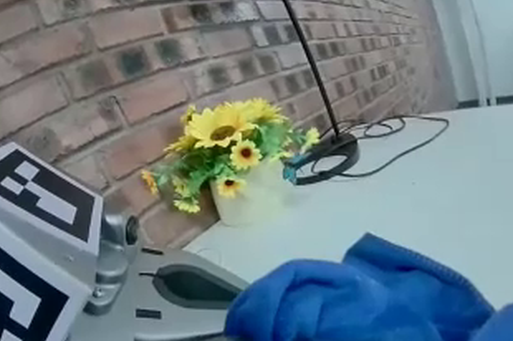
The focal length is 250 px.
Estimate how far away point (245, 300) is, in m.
0.11
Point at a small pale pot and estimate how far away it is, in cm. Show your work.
Position in the image: (263, 199)
Opposite edges: (217, 208), (288, 182)
Span in the image = sqrt((288 - 217)**2 + (208 - 182)**2) = 76 px
Actual span ~ 11.1 cm
Distance from the camera = focal length * actual span / span in the image = 250 * 11.1 / 76 = 36.5 cm
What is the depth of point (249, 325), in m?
0.10
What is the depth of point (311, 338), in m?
0.10
